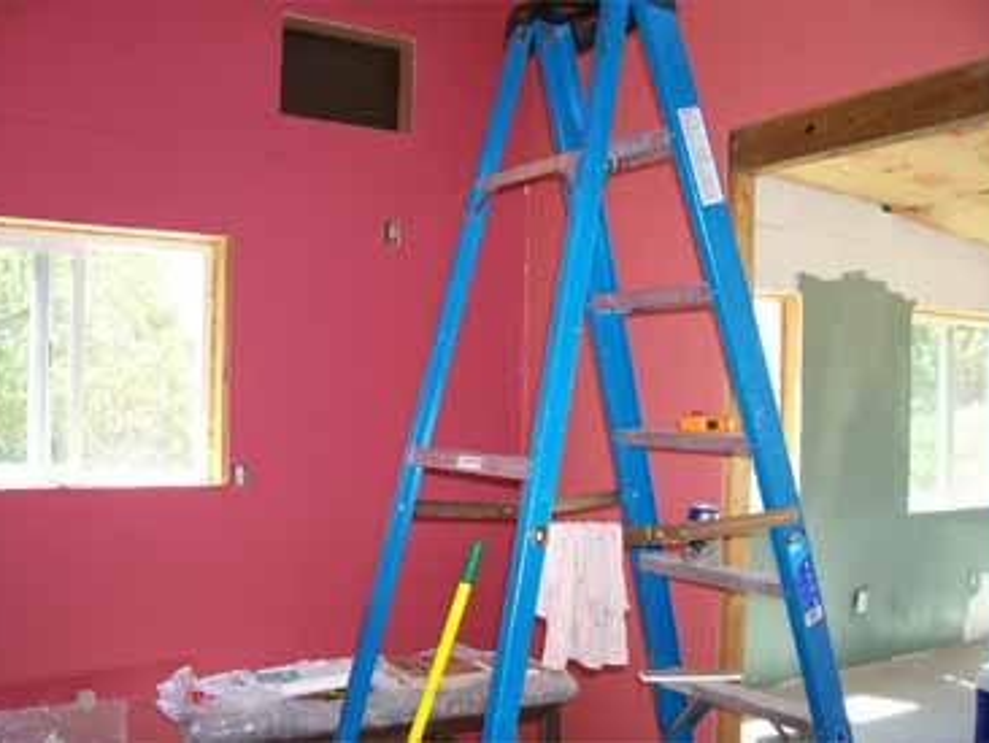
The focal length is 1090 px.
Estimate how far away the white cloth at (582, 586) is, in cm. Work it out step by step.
Edge pixels: (583, 521), (583, 667)
True size: about 37.7 cm
Size in the image = 667 - 521 = 146 px
Distance = focal length * true size / size in the image = 1090 * 37.7 / 146 = 281.5 cm
